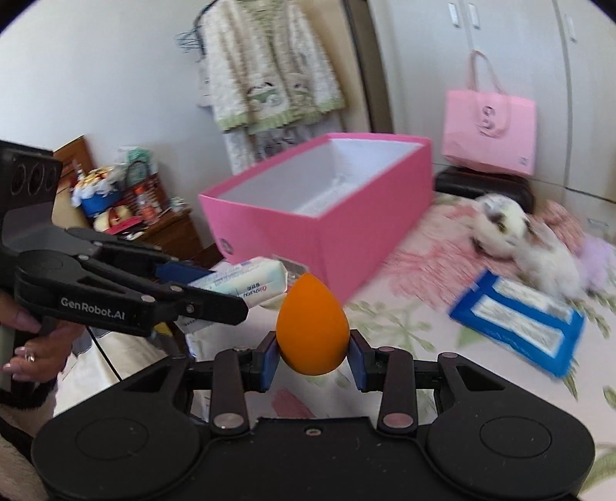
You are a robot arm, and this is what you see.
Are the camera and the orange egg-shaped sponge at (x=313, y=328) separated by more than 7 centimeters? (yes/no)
Yes
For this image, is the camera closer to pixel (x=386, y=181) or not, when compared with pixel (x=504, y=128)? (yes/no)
Yes
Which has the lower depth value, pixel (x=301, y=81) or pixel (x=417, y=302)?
Pixel (x=417, y=302)
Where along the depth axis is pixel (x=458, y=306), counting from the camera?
24.6 centimeters
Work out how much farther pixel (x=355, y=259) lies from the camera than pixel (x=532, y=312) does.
8.3 centimeters
